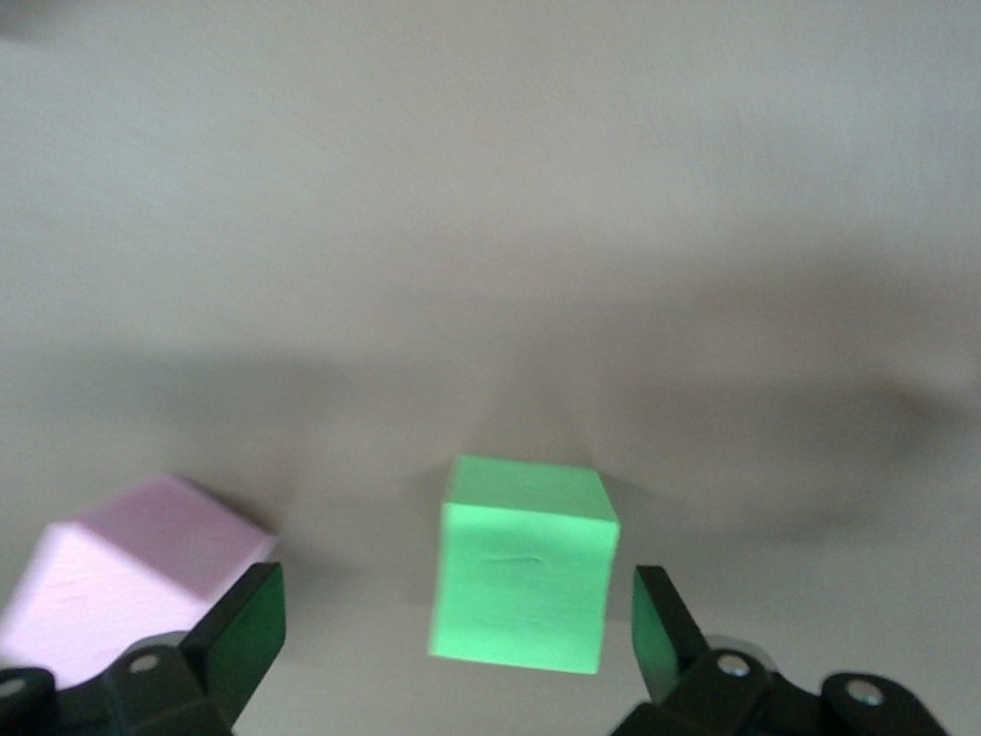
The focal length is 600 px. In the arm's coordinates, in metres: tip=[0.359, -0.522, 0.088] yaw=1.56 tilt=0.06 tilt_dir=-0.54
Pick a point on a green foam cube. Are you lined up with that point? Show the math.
Green foam cube: at (528, 563)
Going straight down, the gripper lands at: (470, 532)
Offset right in the image ~ 0.020 m
Offset up in the image ~ -0.012 m
Image right, in the arm's axes = (cos(yaw), sin(yaw)) = (cos(1.56), sin(1.56)) = (0.011, 1.000)
Image up, in the arm's axes = (-sin(yaw), cos(yaw)) = (-1.000, 0.011)
Move = offset right * image right + offset up * image up = 0.020 * (0.011, 1.000) + (-0.012) * (-1.000, 0.011) = (0.012, 0.020) m
Target = tip + move = (0.359, -0.522) + (0.012, 0.020) = (0.371, -0.502) m
Distance to move = sqrt(0.012**2 + 0.020**2) = 0.023 m
Lined up (within 0.02 m)? 0.023 >= 0.02, so no
